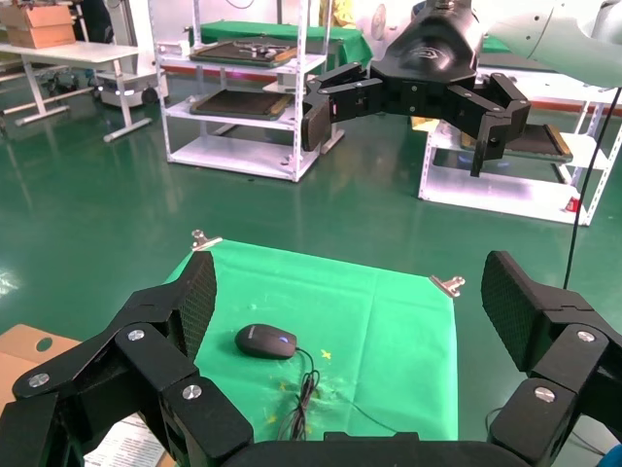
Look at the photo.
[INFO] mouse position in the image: (266, 341)
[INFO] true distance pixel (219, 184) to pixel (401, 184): 1.2 m.
